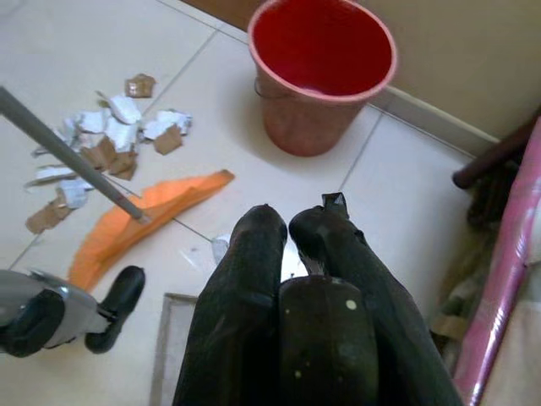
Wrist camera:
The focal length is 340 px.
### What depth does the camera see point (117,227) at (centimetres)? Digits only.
77.2

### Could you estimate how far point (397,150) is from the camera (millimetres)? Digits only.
893

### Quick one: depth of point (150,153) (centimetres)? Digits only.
86.1

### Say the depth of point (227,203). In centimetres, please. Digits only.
82.5

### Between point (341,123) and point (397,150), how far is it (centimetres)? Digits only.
20.8

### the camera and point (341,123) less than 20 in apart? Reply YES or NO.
NO

